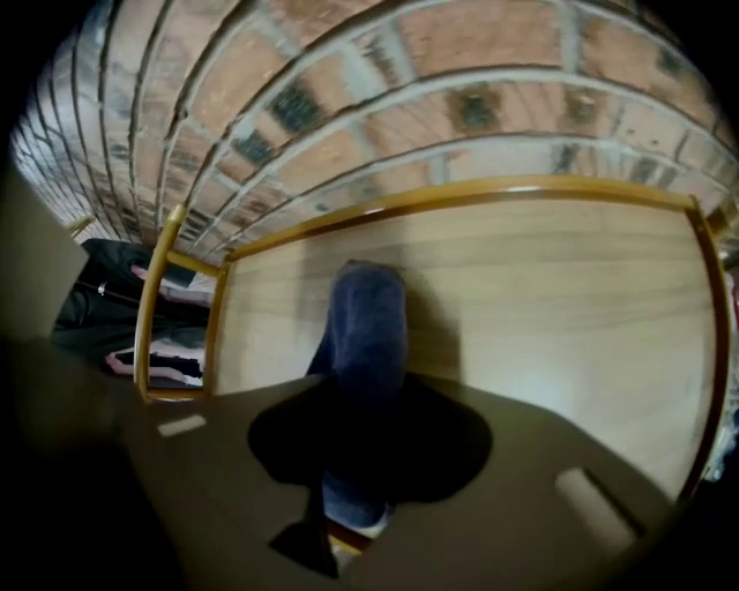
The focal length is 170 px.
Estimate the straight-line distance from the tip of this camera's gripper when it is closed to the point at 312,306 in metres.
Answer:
0.074

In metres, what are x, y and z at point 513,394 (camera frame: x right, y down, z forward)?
(0.078, 0.056, 0.070)

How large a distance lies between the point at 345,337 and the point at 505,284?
96 mm

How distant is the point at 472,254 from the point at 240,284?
296 mm

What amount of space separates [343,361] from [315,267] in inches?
4.03

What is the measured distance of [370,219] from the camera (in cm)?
13.9

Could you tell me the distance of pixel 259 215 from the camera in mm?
252

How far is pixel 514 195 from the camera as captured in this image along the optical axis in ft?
0.286

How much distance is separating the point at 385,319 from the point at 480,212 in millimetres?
96

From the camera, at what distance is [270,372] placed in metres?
0.158

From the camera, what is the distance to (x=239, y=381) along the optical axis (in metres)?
0.183

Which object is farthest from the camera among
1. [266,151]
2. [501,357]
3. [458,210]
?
[266,151]

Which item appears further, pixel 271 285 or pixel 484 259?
pixel 271 285

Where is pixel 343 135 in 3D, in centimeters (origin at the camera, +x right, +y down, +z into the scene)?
(-2.4, -14.2, 12.8)

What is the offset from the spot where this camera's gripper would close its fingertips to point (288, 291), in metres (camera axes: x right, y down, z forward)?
(-0.078, -0.052, 0.066)

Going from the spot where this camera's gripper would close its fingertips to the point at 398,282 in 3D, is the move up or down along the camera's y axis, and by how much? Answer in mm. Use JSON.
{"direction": "up", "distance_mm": 58}

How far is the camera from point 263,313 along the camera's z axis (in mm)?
185

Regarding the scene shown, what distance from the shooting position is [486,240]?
96 mm

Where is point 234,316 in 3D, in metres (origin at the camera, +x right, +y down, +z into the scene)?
(-0.202, 0.040, 0.222)

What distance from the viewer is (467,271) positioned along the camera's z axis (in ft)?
0.323

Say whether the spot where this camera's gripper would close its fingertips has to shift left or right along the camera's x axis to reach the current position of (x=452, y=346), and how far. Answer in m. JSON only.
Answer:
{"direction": "right", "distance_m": 0.055}

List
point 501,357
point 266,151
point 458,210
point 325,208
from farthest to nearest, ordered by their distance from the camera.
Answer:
point 325,208 > point 266,151 > point 458,210 > point 501,357

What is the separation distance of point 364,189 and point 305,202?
8.9 cm

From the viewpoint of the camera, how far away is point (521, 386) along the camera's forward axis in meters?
0.069

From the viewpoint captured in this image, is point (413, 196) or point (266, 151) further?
point (266, 151)

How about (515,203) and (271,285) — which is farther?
(271,285)

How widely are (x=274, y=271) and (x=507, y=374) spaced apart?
0.767 feet
